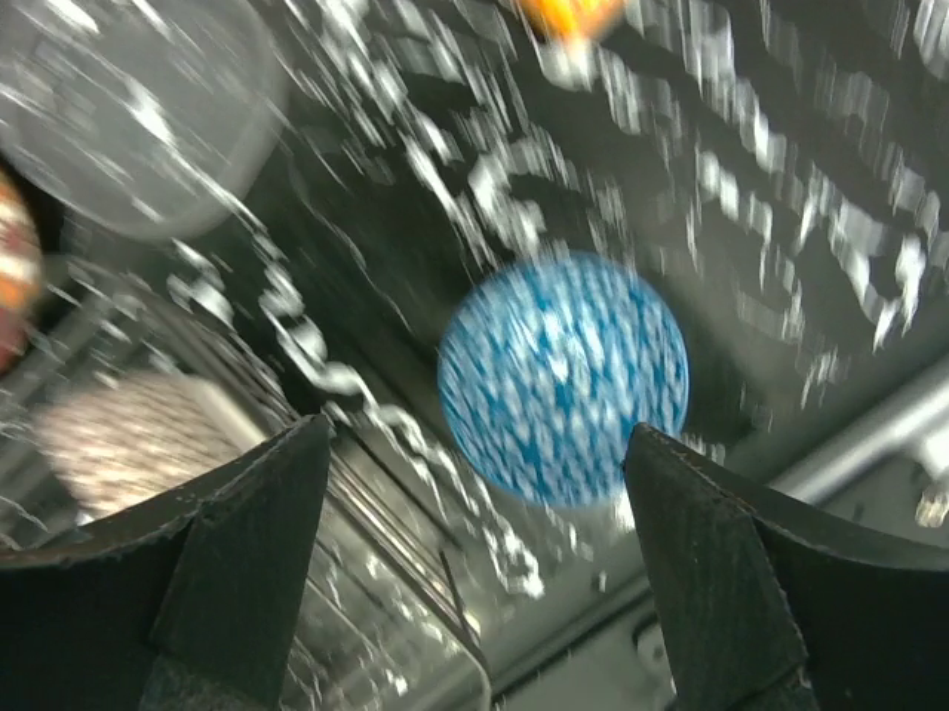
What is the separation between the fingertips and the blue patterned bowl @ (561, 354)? It's 12.3 cm.
